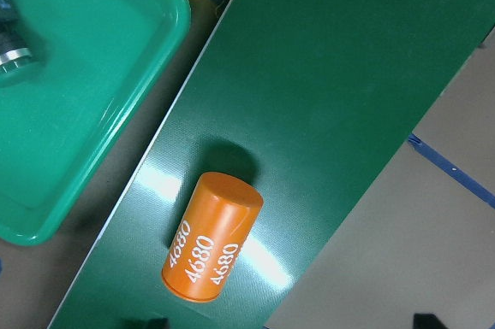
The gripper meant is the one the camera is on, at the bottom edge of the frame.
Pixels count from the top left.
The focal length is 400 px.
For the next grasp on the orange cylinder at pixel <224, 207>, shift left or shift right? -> left
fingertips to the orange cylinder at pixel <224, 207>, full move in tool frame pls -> 3.3 cm left, then 3.4 cm up, then 8.2 cm forward
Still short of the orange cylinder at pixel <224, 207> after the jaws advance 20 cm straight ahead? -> no
